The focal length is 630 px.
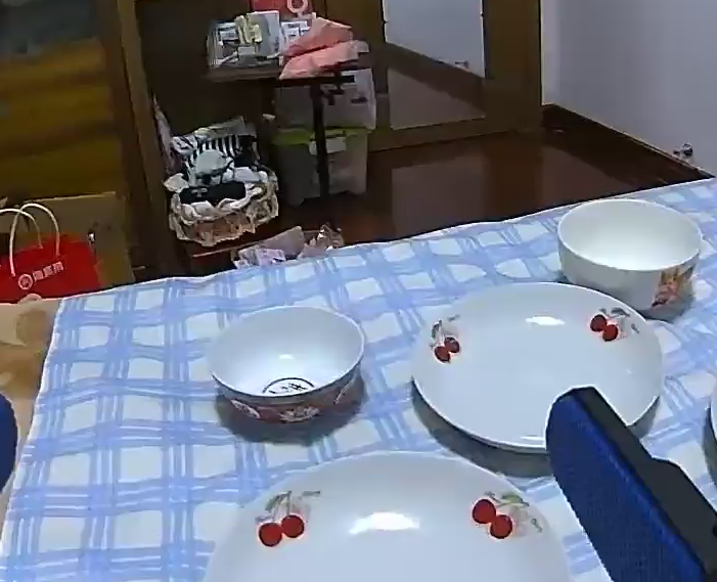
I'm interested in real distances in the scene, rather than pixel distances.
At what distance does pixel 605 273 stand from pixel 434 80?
1917 mm

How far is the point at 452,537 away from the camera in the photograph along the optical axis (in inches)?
13.63

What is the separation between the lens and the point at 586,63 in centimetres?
211.2

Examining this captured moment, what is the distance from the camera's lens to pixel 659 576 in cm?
7.4

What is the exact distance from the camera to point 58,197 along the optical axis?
1.423 meters

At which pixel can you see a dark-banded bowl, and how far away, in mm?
(287, 369), 492 mm

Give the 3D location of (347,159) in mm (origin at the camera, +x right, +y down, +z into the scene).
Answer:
(-31, -386, 1824)

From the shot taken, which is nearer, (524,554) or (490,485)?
(524,554)

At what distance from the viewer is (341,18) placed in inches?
78.40

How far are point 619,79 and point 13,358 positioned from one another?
205.3 centimetres

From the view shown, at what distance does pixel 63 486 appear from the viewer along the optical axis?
0.377 meters

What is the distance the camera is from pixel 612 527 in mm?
89

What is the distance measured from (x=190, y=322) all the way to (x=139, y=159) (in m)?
1.001

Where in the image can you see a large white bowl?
(630, 253)

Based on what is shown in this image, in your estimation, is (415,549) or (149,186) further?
(149,186)

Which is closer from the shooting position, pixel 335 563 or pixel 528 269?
pixel 335 563

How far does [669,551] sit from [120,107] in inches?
58.96

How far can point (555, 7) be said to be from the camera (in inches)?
85.69

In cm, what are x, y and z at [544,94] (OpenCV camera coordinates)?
(77.4, -77.5, 240.6)

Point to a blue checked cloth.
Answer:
(107, 569)
